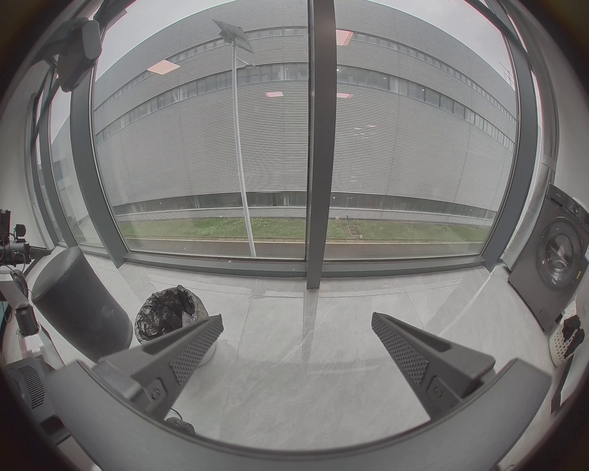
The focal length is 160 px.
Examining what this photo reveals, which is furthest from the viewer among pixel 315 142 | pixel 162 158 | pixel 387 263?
pixel 387 263

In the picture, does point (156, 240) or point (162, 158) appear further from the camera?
point (156, 240)

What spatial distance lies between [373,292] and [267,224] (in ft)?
2.026

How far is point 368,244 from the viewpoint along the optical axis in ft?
2.596

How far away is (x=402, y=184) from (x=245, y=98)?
748 millimetres

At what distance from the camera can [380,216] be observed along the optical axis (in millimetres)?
705

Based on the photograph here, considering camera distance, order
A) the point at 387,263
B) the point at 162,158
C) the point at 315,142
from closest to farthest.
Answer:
the point at 315,142
the point at 162,158
the point at 387,263

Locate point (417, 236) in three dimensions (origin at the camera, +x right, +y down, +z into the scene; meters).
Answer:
(0.687, -0.003, 0.748)

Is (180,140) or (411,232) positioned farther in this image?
(411,232)

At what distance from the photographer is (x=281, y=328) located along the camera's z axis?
1.929ft

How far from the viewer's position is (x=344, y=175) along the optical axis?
61.7cm

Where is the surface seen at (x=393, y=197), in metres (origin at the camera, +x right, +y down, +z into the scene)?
(0.465, -0.182, 0.652)

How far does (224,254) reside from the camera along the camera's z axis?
0.861 meters

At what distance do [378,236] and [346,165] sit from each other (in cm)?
39.9

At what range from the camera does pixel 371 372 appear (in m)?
0.413

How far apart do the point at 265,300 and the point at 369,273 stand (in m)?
0.548

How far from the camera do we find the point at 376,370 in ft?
1.365

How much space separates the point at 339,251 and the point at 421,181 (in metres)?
0.539

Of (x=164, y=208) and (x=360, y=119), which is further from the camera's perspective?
(x=164, y=208)

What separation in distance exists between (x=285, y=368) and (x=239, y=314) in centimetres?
30.3

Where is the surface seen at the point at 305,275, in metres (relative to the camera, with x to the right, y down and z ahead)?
(0.058, 0.195, 0.795)

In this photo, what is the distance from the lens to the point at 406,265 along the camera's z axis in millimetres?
798

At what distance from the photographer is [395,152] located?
21.58 inches
